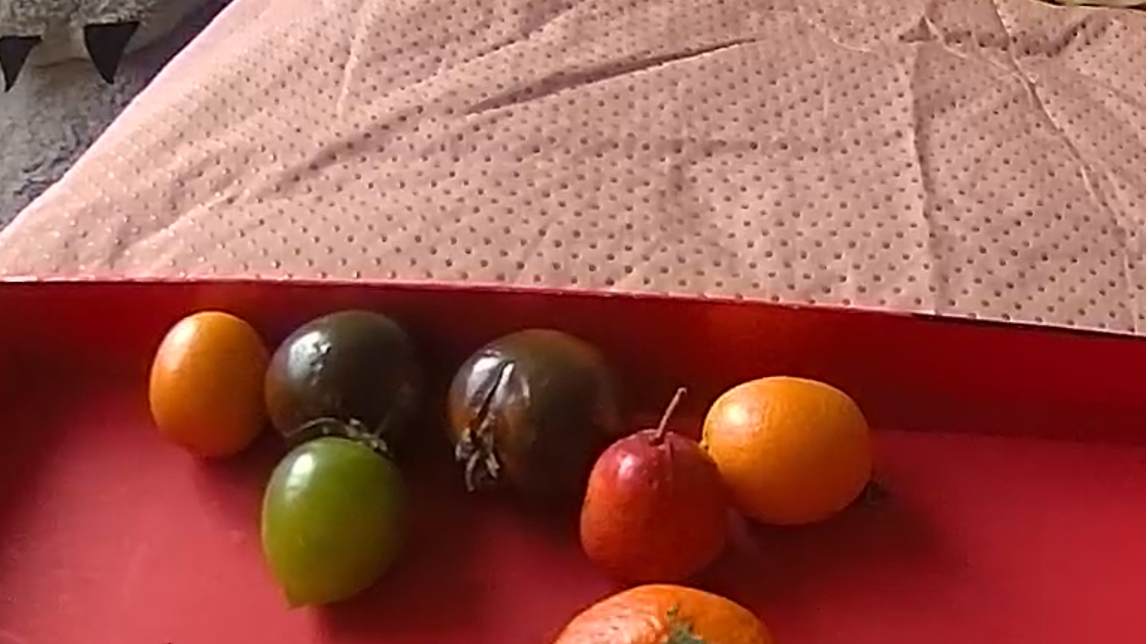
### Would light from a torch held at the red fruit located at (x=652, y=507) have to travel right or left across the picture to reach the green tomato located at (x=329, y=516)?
left

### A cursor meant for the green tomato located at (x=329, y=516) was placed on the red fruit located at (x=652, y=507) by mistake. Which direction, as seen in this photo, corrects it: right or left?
left

